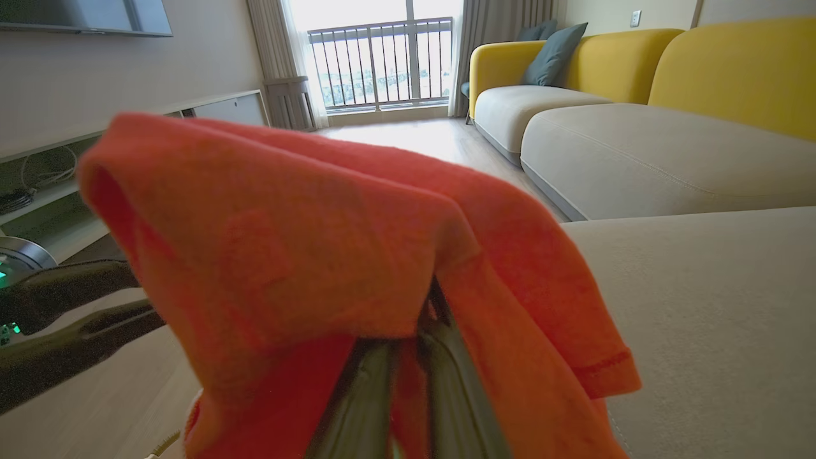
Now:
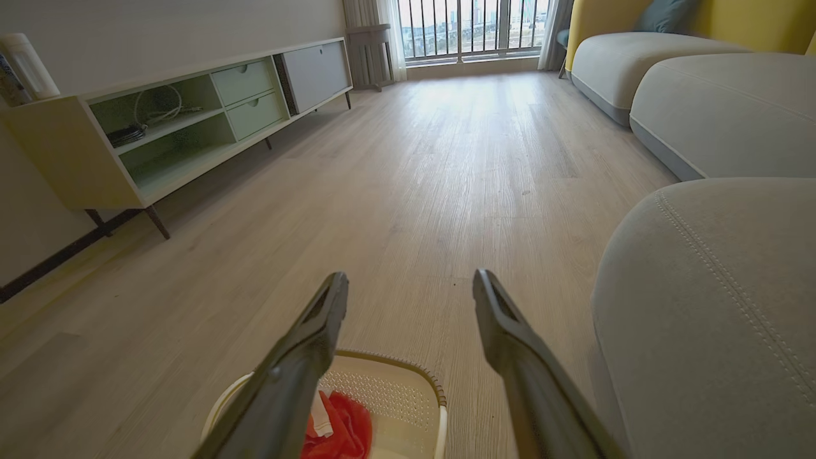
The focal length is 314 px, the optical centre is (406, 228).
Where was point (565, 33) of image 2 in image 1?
[466, 85]
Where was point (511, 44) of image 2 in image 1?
[423, 95]
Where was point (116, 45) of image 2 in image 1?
[0, 107]
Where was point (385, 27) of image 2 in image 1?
[303, 78]
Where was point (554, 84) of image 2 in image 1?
[462, 130]
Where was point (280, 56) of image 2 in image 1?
[190, 111]
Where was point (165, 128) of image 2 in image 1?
[55, 193]
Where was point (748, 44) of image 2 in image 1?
[605, 96]
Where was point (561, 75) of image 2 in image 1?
[467, 121]
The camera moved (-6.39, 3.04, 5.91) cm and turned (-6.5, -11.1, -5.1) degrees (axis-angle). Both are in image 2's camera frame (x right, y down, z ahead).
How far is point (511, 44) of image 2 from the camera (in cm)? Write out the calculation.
Same point in image 1: (423, 95)
Lens distortion: small
Corrected for the turn = (423, 95) rotated by (6.5, 11.1, 5.1) degrees = (503, 50)
Parallax in x = 503 - 511 = -8 px, too small to triangulate
Estimated depth ≈ 333.3 cm
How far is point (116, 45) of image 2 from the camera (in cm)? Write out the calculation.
Same point in image 1: (0, 107)
Lens distortion: too large to triangulate
Estimated depth ≈ 120.8 cm
